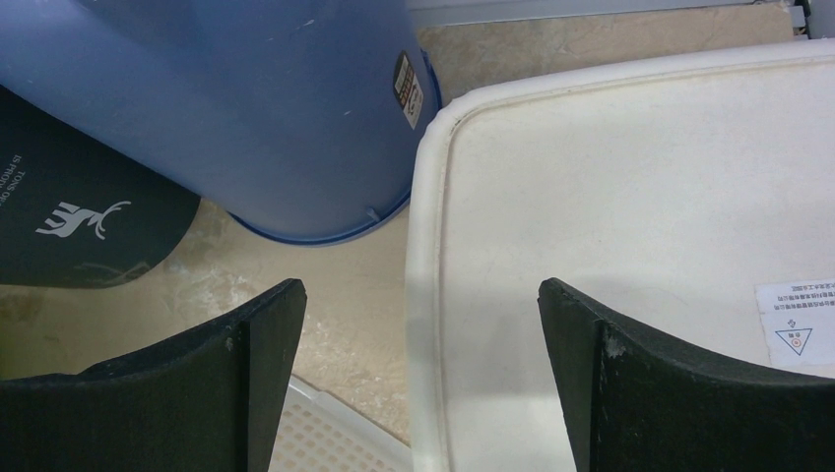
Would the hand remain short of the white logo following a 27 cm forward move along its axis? No
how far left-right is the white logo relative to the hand 25.0 cm left
